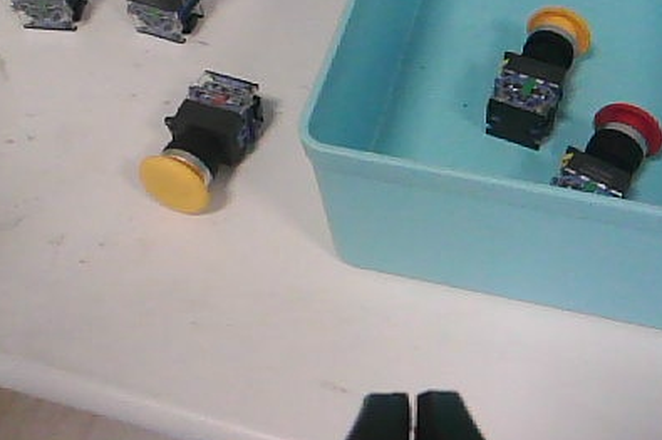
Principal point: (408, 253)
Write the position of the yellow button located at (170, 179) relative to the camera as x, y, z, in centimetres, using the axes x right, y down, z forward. (-12.1, -3.7, 41.9)
